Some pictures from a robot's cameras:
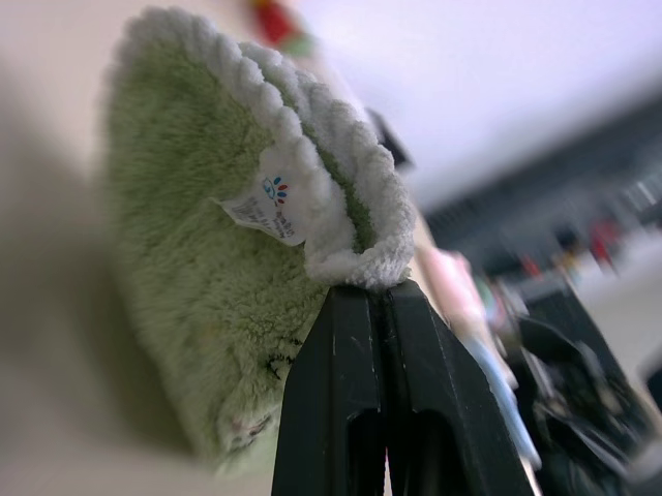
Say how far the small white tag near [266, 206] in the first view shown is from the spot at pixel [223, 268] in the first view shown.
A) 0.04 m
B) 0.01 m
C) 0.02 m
C
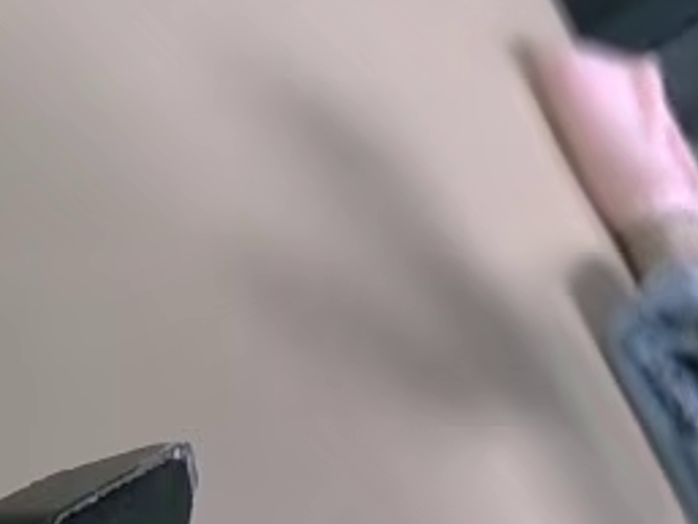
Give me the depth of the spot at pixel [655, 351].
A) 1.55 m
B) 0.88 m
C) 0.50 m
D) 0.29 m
C
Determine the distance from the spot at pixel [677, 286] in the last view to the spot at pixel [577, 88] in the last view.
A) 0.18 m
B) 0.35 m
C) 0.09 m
A
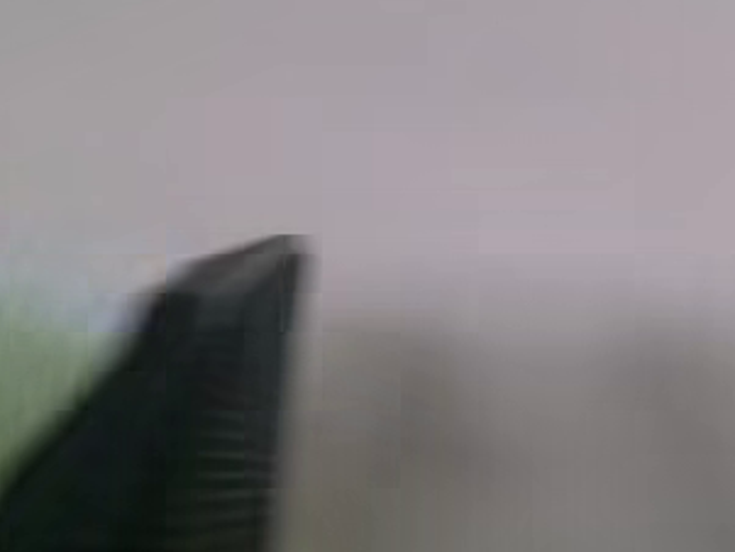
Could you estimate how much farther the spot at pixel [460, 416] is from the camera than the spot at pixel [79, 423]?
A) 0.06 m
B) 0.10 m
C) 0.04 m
A
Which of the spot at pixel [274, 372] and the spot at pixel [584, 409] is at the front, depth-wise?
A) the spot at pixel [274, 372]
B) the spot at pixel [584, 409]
A
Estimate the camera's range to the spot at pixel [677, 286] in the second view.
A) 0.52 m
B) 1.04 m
A
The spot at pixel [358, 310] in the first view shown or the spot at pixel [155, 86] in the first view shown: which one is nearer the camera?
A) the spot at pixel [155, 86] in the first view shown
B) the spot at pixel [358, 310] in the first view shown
B
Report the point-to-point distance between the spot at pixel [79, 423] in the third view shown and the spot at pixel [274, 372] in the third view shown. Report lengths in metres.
0.02 m
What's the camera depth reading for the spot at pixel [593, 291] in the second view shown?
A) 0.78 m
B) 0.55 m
B
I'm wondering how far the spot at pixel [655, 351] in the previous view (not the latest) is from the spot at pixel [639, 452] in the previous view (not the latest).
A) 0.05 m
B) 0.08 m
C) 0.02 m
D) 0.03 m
A
